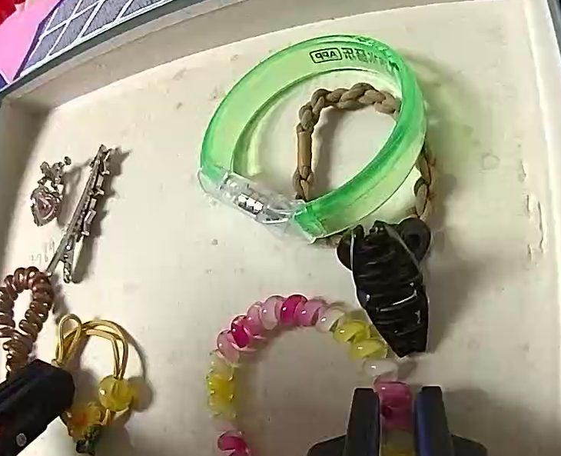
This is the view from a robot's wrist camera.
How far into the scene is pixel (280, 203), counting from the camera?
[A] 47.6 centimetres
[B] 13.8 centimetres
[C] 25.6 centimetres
B
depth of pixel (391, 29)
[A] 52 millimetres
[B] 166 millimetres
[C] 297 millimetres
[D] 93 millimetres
B
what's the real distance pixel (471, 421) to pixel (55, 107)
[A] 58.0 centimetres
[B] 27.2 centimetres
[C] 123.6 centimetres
B
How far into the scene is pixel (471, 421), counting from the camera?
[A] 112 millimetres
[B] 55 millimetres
A
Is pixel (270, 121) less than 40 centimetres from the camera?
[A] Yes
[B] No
A
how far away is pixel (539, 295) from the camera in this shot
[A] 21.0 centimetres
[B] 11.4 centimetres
B
